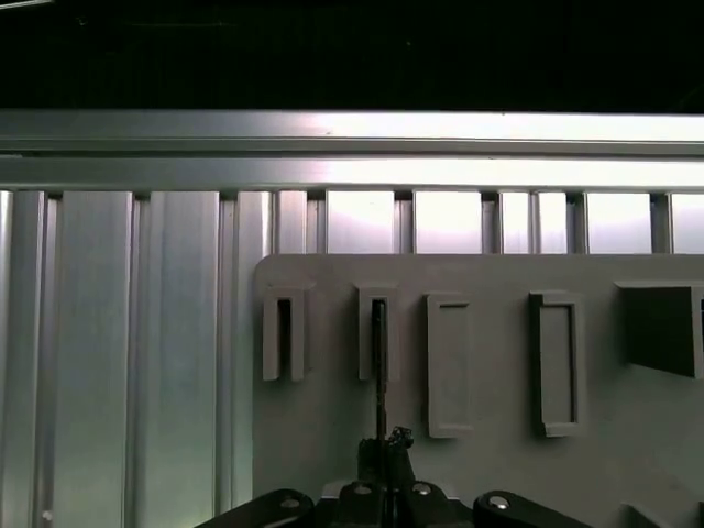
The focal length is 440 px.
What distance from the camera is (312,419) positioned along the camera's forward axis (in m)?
0.19

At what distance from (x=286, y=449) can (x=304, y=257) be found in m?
0.08

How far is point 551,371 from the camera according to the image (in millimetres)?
179

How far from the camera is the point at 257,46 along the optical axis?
78.0 centimetres

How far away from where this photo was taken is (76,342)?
7.47 inches

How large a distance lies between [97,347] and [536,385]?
190mm

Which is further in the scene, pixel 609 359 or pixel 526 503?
pixel 609 359

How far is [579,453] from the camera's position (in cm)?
18.7

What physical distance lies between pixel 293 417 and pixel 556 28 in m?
0.86

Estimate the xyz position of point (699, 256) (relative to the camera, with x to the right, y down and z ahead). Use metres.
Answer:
(0.157, -0.006, 0.194)

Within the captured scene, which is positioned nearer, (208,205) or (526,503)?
(526,503)

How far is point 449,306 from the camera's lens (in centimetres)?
18.0

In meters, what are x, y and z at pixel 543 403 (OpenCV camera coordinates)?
(0.080, 0.055, 0.178)

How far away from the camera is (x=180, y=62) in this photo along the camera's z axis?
2.493 feet

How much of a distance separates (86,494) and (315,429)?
104mm

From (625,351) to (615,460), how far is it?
1.87 inches

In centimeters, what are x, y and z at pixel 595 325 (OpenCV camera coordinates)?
(10.7, 2.4, 19.0)

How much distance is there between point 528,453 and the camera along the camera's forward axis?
18.7 centimetres

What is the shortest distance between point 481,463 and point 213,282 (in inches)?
5.52

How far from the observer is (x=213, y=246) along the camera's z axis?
19.3 cm

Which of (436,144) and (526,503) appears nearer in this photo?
(526,503)
